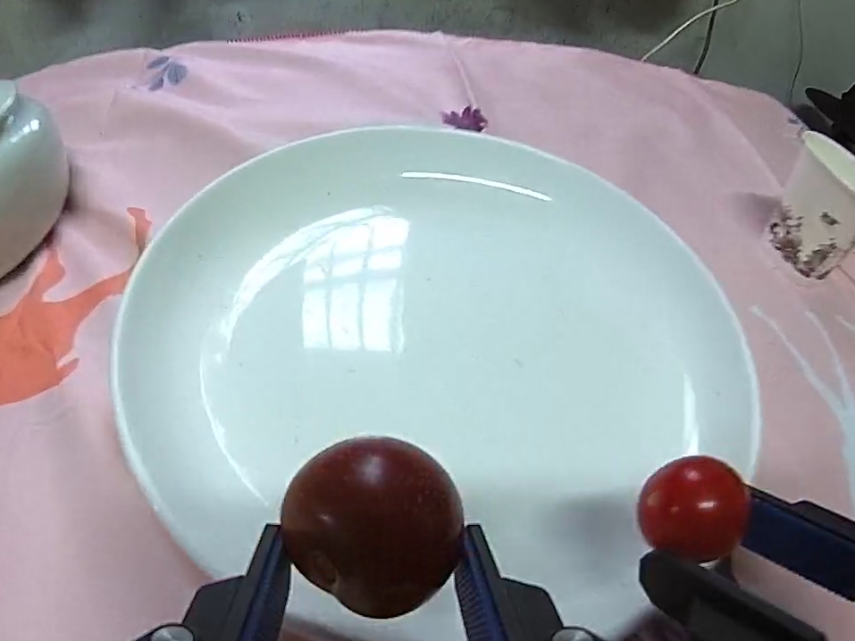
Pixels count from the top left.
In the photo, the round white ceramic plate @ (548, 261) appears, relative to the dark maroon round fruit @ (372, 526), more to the right.
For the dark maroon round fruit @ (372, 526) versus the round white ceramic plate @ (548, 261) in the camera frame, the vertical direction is down.
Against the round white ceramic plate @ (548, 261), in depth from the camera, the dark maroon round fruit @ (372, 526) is closer.
